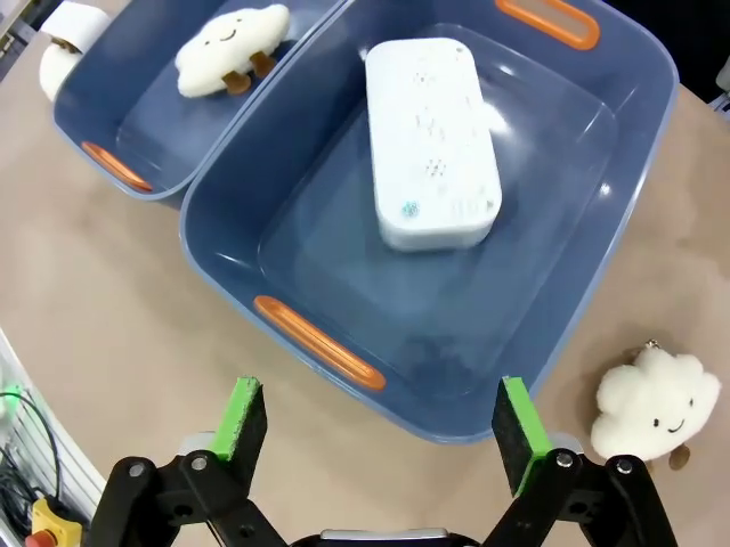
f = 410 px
please estimate depth for the point at <74, 63>
Answer: Around 32.1 centimetres.
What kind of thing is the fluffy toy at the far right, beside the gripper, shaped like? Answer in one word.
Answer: Cloud
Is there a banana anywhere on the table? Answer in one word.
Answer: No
If I'm looking through this camera, how far away is the blue rectangular plastic basket near <331, 274>?
Answer: Around 27.8 centimetres.
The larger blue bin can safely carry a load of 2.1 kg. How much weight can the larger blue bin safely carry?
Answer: The larger blue bin can safely carry 2.1 kg.
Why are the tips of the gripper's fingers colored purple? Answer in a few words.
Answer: They're green, not purple.
